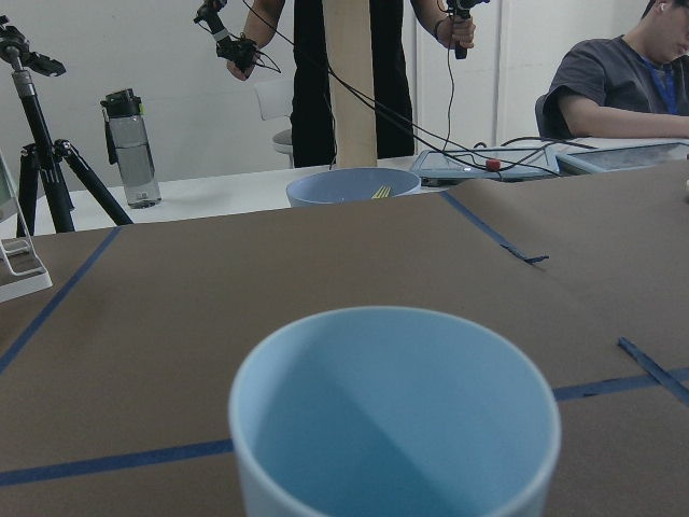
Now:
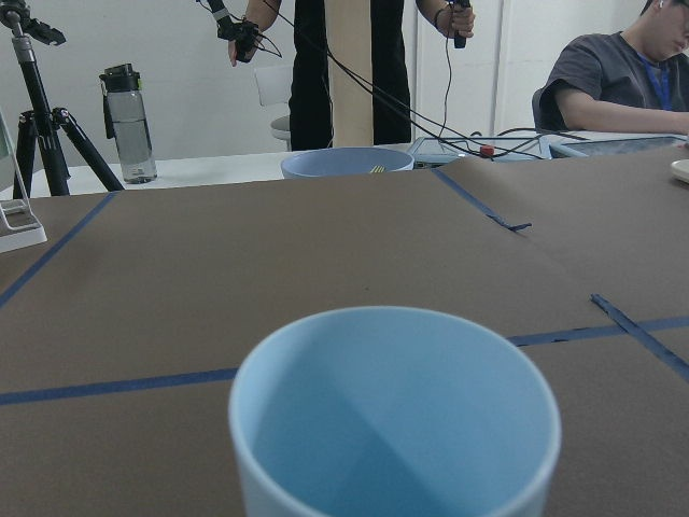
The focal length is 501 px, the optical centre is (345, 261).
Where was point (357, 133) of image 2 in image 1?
[361, 148]
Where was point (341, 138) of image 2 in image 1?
[345, 154]
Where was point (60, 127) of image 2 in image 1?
[63, 159]
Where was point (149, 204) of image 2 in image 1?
[154, 240]
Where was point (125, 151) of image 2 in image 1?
[128, 175]
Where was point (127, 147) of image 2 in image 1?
[130, 171]
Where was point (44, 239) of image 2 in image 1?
[50, 284]
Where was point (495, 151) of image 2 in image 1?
[502, 164]
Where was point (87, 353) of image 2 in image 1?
[96, 420]
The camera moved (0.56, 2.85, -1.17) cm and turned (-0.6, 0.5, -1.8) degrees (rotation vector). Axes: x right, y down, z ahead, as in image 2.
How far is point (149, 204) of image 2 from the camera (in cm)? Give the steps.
Match in image 1: (154, 240)
Lens distortion: small
Without the rotation = (154, 240) rotated by (0.6, -0.5, 1.8) degrees = (150, 229)
Parallax in y = 229 - 204 = 25 px
Pixels from centre = 229 - 261 = -32 px
Depth = (focal length * move down - pixels from centre * move ahead) / parallax = (501 * 2.85 - (-32) * (-1.17)) / 25 = (1427.85 - 37.44) / 25 = 1390.41 / 25 = 55.6 cm
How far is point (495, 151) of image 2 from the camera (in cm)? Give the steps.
Match in image 1: (502, 164)
Lens distortion: small
Without the rotation = (502, 164) rotated by (0.6, -0.5, 1.8) degrees = (501, 164)
Parallax in y = 164 - 151 = 13 px
Pixels from centre = 164 - 261 = -97 px
Depth = (focal length * move down - pixels from centre * move ahead) / parallax = (501 * 2.85 - (-97) * (-1.17)) / 13 = (1427.85 - 113.49) / 13 = 1314.36 / 13 = 101.1 cm
